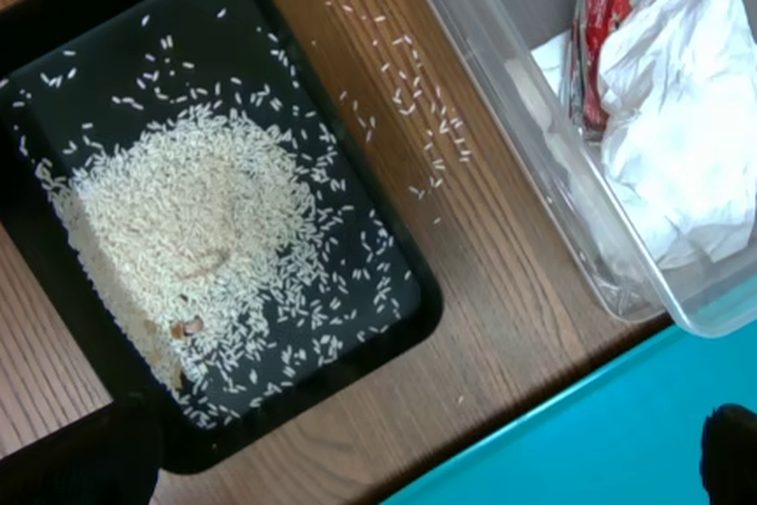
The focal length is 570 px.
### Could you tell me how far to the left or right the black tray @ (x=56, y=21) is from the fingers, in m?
0.221 to the left

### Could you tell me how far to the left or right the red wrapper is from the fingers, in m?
0.100 to the right

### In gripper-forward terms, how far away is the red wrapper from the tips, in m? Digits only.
0.296

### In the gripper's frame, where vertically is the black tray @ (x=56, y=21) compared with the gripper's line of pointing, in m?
0.035 up

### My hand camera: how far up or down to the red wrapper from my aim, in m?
0.043 up

